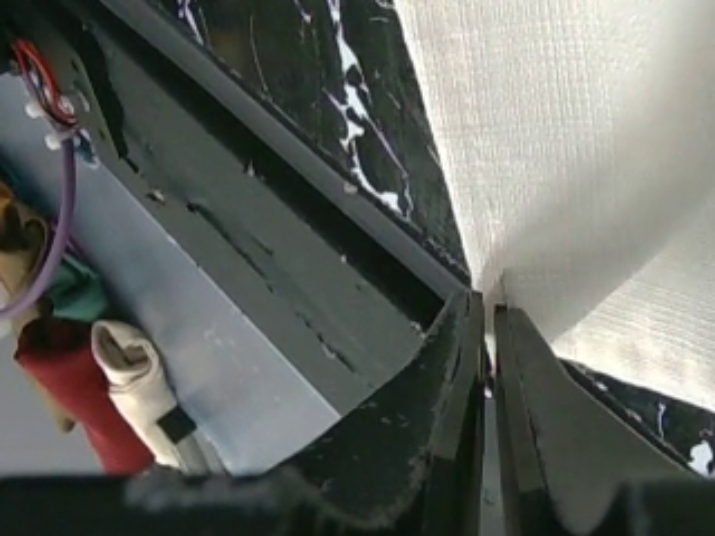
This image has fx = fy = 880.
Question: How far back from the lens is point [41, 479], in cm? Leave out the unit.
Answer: 3.7

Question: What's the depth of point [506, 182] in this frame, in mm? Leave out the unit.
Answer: 176

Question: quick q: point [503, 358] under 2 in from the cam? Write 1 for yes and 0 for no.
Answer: 0

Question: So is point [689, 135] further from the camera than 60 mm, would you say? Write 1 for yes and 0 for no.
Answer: 1

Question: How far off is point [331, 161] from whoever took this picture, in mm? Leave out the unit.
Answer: 247

